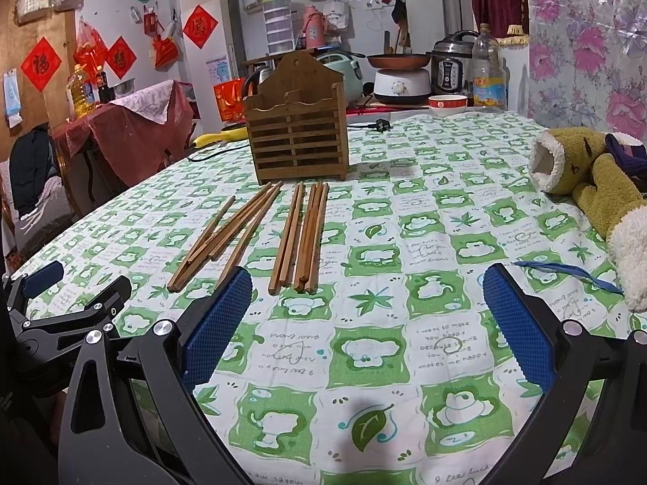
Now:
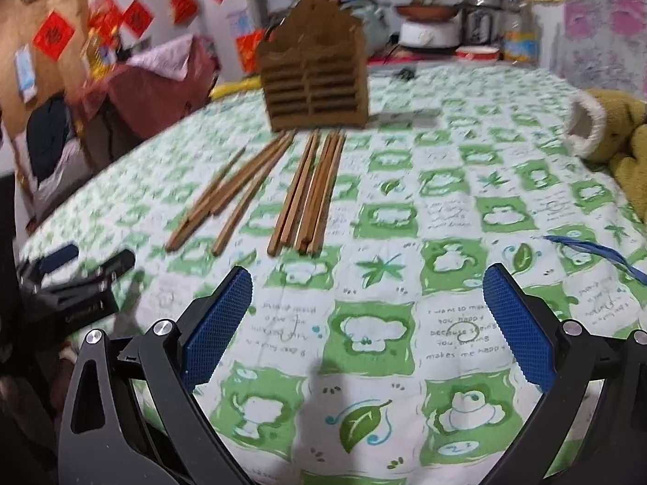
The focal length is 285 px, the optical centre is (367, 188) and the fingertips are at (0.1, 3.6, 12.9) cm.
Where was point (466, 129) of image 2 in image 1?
[439, 176]
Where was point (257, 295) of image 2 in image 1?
[263, 326]
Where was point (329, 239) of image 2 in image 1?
[323, 278]
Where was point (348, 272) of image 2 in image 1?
[343, 304]
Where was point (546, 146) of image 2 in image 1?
[513, 185]
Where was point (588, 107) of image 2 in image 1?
[549, 146]
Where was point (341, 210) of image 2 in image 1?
[331, 252]
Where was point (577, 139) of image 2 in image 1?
[541, 176]
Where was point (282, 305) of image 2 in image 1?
[287, 334]
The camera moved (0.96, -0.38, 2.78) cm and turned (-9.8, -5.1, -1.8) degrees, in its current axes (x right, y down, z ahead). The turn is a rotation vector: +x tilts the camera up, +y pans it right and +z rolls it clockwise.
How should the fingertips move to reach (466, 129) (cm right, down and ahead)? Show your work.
In image 1: (439, 176)
Lens distortion: small
Corrected for the turn = (439, 176) rotated by (9.8, 5.1, 1.8) degrees = (470, 128)
Parallax in x = 470 - 466 = 4 px, too small to triangulate
Depth ≈ 31.5 cm
Right of the camera ≈ 11.5 cm
Down from the camera ≈ -6.8 cm
Offset = (right, down, depth) - fingertips = (11.5, -6.8, 31.5) - (0.1, 3.6, 12.9) = (11.4, -10.4, 18.6) cm
If I closed now, would that point be between the fingertips? no
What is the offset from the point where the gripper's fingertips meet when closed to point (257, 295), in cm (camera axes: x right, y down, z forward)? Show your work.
In image 1: (263, 326)
Lens distortion: too large to triangulate
Depth ≈ 14.4 cm
Right of the camera ≈ -6.2 cm
Down from the camera ≈ 6.1 cm
Offset = (right, down, depth) - fingertips = (-6.2, 6.1, 14.4) - (0.1, 3.6, 12.9) = (-6.3, 2.5, 1.5) cm
If I closed now, would that point be between the fingertips? no
